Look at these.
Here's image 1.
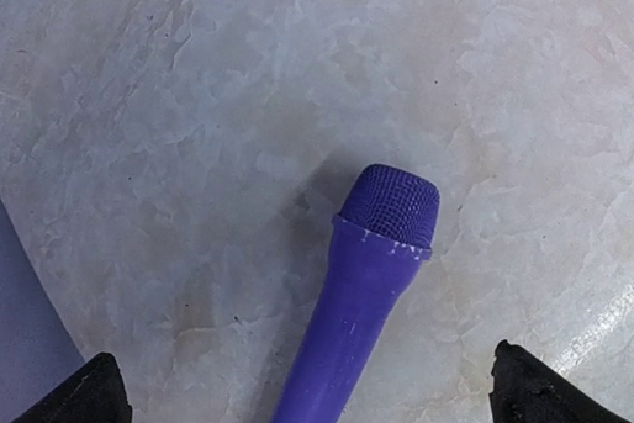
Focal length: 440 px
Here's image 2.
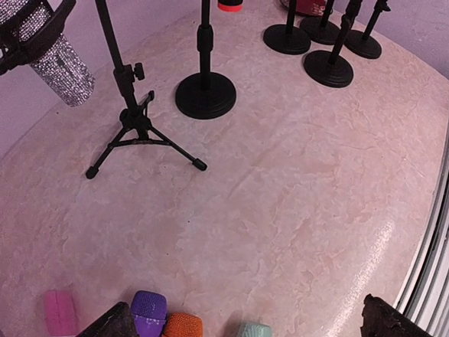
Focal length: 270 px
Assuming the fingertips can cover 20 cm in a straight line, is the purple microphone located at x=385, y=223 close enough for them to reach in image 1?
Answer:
yes
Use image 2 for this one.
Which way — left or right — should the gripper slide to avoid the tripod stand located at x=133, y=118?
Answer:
right
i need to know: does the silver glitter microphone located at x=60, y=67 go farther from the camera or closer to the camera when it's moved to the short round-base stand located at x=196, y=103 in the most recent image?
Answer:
farther
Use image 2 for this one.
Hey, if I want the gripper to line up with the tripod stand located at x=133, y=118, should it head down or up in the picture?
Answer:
up
